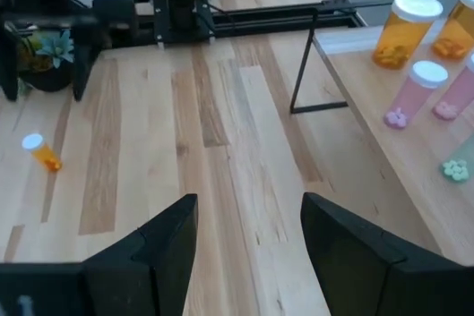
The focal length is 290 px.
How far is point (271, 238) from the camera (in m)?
0.368
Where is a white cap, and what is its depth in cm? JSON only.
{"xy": [417, 8], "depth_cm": 28.5}
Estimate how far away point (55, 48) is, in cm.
46.5
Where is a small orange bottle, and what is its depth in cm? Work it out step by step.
Position in the image: (35, 145)
Endpoints: (26, 136), (59, 168)
Apparent span = √((59 - 26)² + (168 - 136)²) = 46 px
Actual span ≈ 6.5 cm
Depth = focal length × actual span / apparent span = 290 × 6.5 / 46 = 41.0 cm
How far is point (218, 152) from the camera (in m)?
0.447
